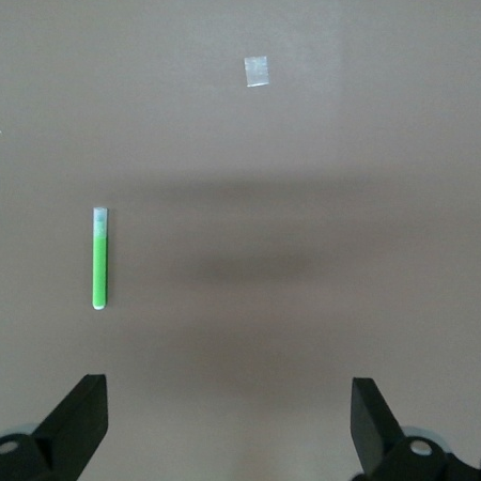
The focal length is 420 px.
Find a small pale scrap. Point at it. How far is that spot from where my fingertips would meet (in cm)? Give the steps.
Where the fingertips would meet: at (230, 385), depth ≈ 16.4 cm
Small pale scrap: at (257, 64), depth ≈ 44.9 cm
Ahead = object depth - fingertip depth = 44.9 - 16.4 = 28.5 cm
Right of the fingertips ≈ 1.1 cm
Down from the fingertips ≈ -24.1 cm
Distance = √(ahead² + right² + down²) = √(28.5² + 1.1² + (-24.1)²) = 37.3 cm
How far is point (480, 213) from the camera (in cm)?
49.0
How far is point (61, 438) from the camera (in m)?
0.116
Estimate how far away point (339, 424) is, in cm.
57.9
